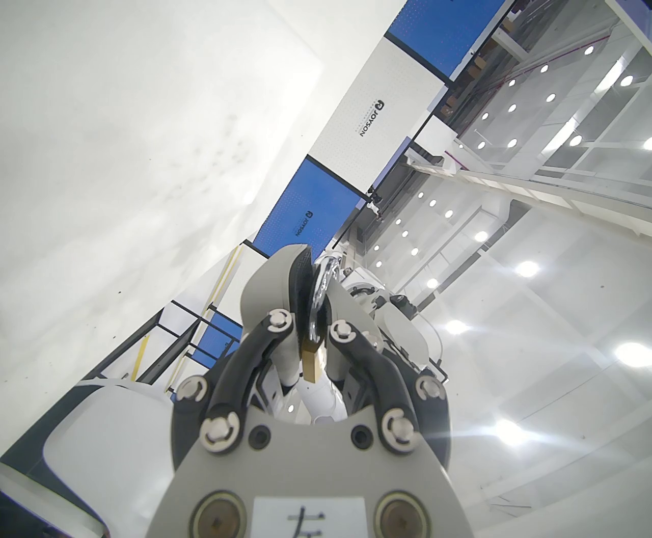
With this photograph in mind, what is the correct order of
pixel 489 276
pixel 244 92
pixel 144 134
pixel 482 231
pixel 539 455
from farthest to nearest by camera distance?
pixel 482 231, pixel 489 276, pixel 539 455, pixel 244 92, pixel 144 134

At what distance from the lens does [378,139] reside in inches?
114.64

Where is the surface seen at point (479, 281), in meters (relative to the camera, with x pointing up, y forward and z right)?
(-0.376, 7.542, 5.111)

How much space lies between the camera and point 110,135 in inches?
4.06

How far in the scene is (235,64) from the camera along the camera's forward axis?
14.5 cm

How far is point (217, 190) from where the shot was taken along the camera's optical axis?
24.5 cm

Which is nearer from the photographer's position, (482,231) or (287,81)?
(287,81)

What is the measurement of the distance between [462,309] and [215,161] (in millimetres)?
8895

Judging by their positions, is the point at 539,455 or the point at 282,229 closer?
the point at 282,229

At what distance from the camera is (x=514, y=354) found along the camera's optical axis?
6.212 m

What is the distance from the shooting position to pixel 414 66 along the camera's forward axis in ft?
8.225

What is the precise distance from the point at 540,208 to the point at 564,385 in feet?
15.903

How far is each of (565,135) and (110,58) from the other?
9.946 meters

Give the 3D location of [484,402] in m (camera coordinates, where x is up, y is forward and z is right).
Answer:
(-3.579, 6.326, 4.532)

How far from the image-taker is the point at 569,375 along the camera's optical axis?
524.1 centimetres

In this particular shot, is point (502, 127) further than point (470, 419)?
Yes

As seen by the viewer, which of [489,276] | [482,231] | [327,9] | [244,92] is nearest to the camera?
[244,92]

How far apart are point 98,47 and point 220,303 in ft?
16.954

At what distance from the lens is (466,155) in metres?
8.619

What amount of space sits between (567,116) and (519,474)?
9.422m

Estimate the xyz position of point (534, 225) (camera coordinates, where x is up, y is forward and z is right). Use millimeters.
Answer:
(1308, 6819, 6359)

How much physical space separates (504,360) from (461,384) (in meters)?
1.346

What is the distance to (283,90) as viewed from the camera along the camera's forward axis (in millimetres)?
229
